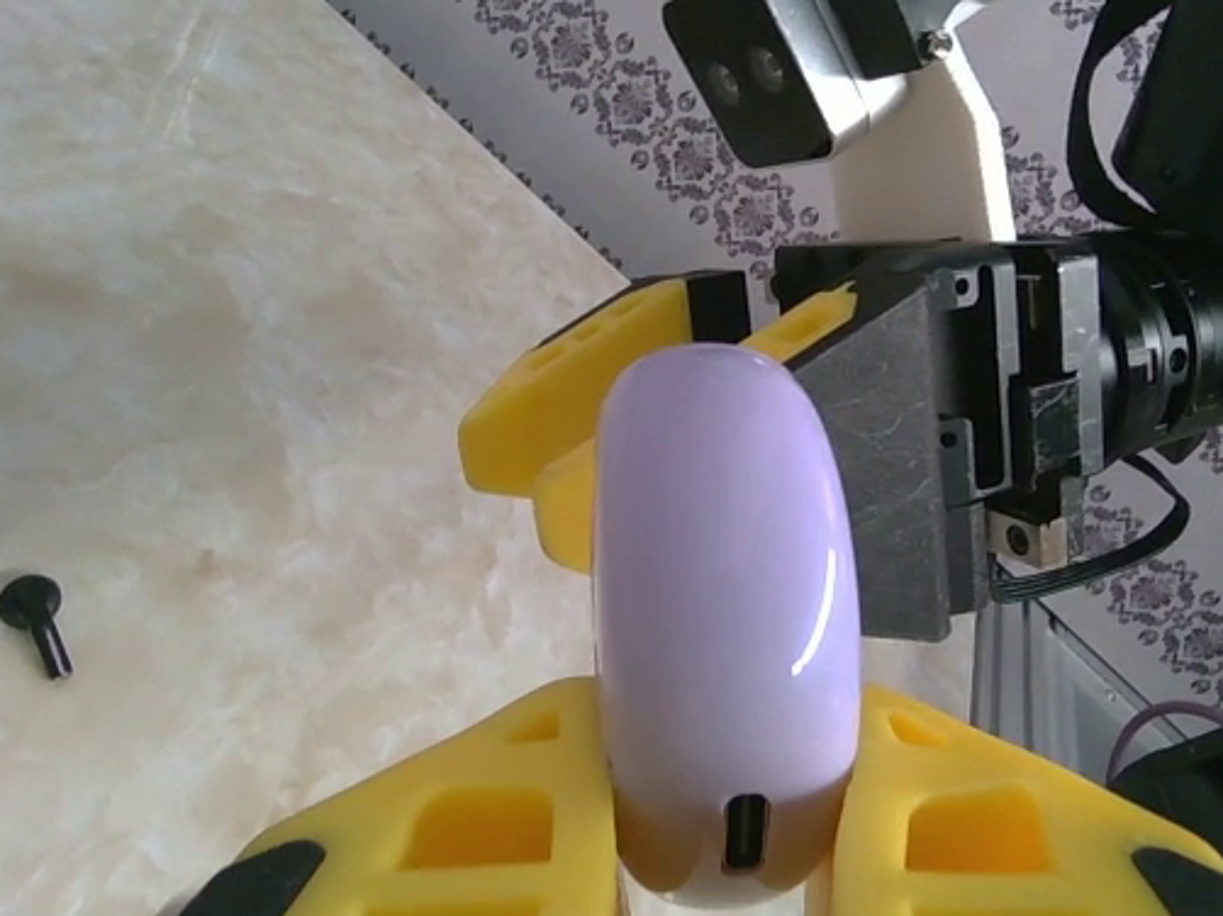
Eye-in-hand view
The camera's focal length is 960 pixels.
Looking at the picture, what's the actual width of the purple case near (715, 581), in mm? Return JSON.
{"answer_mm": 20}
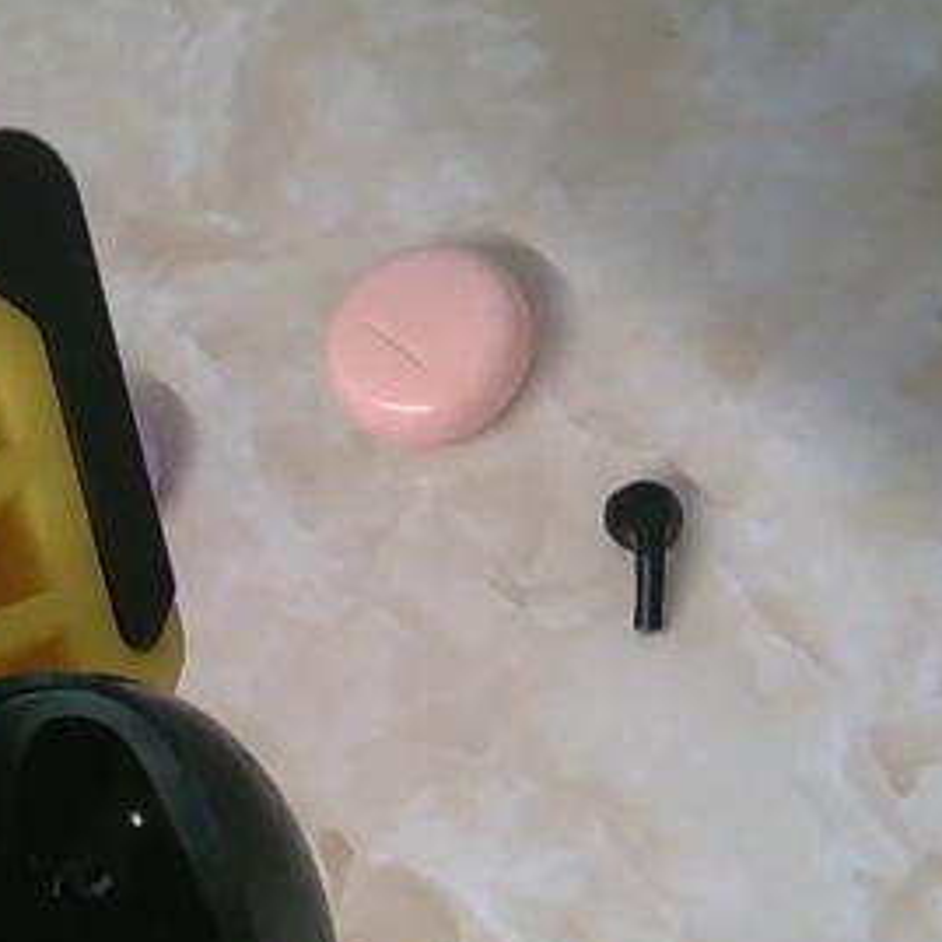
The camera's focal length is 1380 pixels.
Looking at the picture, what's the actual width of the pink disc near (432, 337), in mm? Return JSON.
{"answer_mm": 48}
